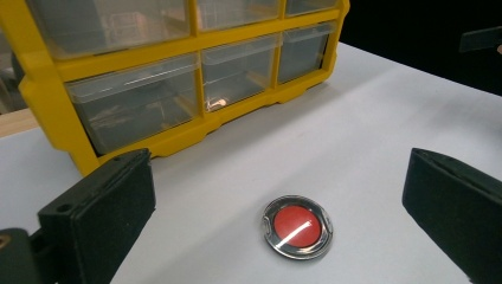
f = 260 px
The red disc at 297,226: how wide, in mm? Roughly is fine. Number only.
39
